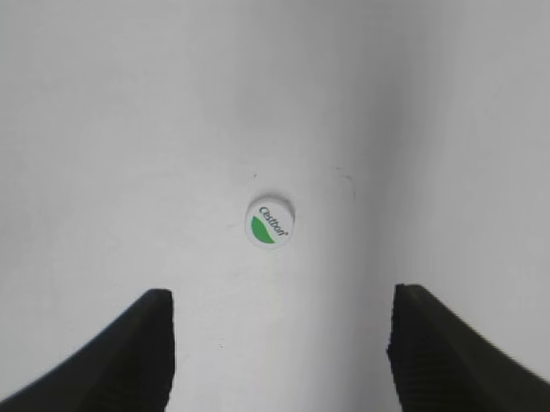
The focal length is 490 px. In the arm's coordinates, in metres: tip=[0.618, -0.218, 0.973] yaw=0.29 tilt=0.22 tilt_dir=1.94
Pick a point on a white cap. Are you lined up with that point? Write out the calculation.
White cap: pixel (270, 216)
Spot straight below the gripper: (285, 203)
Error right in the picture ≈ -0.010 m
Error up in the picture ≈ -0.008 m
Picture right, in the arm's axes = (cos(yaw), sin(yaw)) = (cos(0.29), sin(0.29)) = (0.958, 0.286)
Picture up, in the arm's axes = (-sin(yaw), cos(yaw)) = (-0.286, 0.958)
Move = error right · picture right + error up · picture up = -0.010 · (0.958, 0.286) + (-0.008) · (-0.286, 0.958) = (-0.007, -0.011) m
New position = tip + move = (0.618, -0.218) + (-0.007, -0.011) = (0.611, -0.229) m
Length of the move = √((-0.007)² + (-0.011)²) = 0.013 m
Lined up (within 0.02 m)? 0.013 < 0.02, so yes
